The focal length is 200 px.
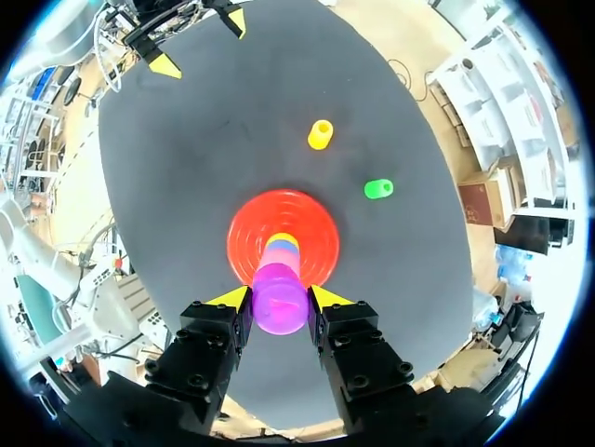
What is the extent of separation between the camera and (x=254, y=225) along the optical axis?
281 millimetres

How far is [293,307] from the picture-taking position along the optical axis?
9.7 centimetres

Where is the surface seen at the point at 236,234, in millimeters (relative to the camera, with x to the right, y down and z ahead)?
(-74, 25, 285)

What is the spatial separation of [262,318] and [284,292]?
2.0 centimetres

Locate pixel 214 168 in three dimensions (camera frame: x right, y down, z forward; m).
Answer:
(-0.118, -0.080, 0.299)

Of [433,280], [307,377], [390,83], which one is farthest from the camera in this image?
[307,377]

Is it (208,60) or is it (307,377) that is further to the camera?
(307,377)

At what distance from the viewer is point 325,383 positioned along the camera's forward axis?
32.7cm

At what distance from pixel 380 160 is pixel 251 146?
0.211m

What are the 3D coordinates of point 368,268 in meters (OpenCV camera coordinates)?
(0.137, 0.086, 0.302)

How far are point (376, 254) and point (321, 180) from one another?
6.02 inches

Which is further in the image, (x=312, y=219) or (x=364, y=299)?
(x=364, y=299)

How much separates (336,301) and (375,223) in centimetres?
23.8

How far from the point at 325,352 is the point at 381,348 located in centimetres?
2.5

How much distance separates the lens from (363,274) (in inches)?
11.94

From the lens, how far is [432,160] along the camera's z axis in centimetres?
28.1

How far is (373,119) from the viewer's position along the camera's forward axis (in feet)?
0.928

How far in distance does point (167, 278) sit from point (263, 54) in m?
0.471

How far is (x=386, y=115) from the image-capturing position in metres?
0.280

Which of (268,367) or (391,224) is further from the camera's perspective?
(268,367)

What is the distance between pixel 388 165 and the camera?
288 mm

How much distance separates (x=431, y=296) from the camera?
0.301m

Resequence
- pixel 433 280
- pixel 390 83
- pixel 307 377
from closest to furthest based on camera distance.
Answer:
pixel 390 83 < pixel 433 280 < pixel 307 377
